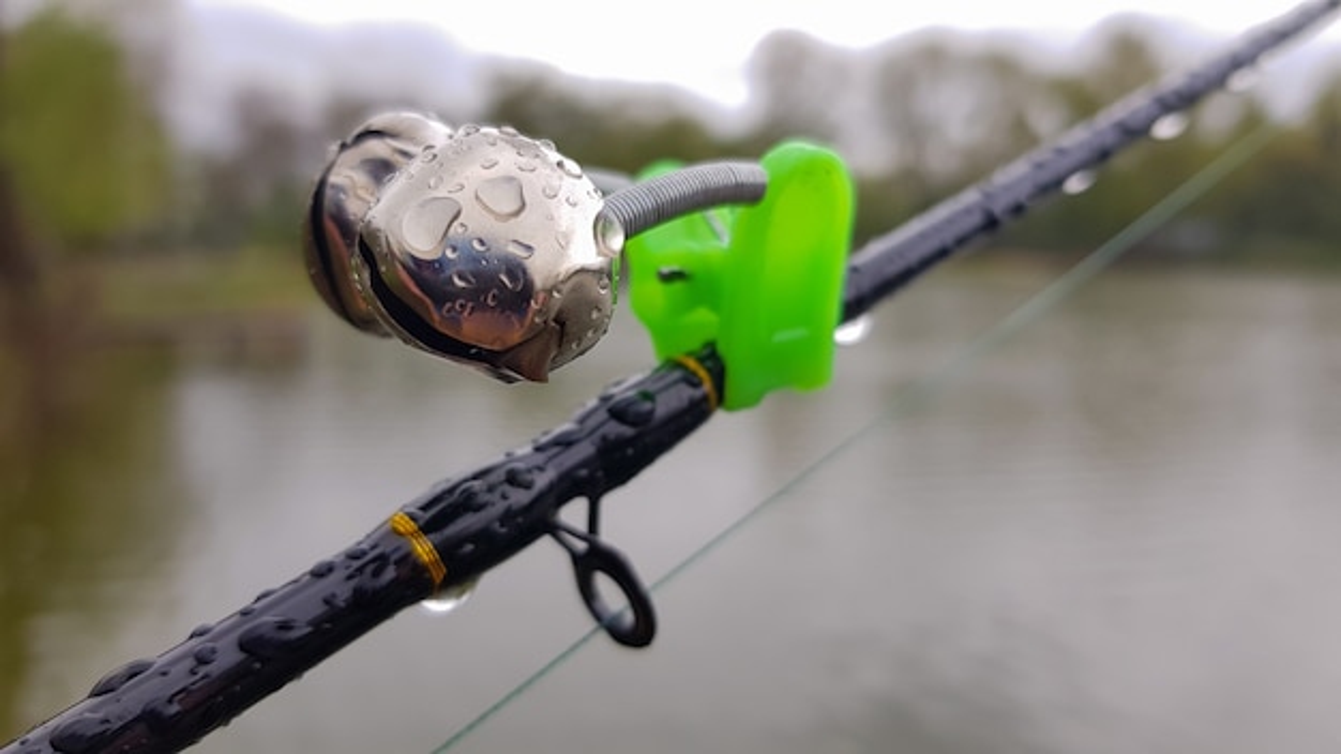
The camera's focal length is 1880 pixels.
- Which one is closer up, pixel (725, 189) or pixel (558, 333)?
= pixel (558, 333)
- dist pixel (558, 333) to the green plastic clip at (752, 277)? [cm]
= 4.1
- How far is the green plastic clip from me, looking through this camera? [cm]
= 16.1
